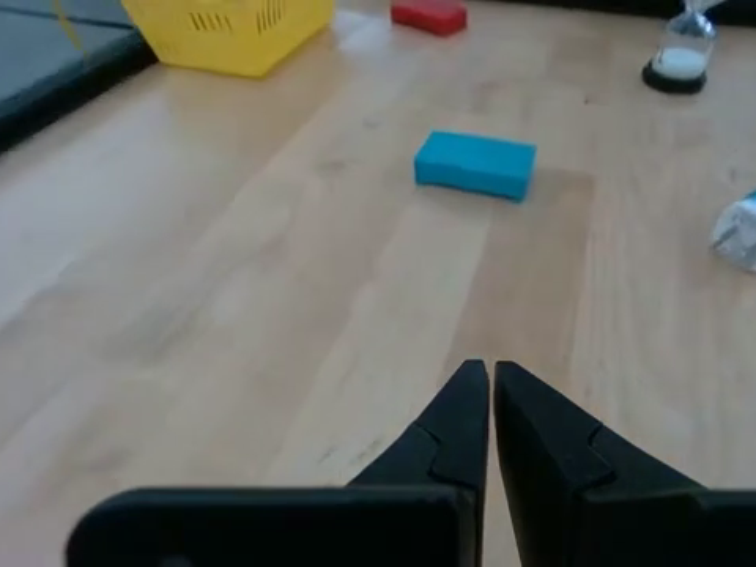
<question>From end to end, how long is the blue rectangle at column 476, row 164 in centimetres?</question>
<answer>6.2 cm.</answer>
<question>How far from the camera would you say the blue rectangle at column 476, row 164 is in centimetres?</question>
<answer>27.3 cm.</answer>
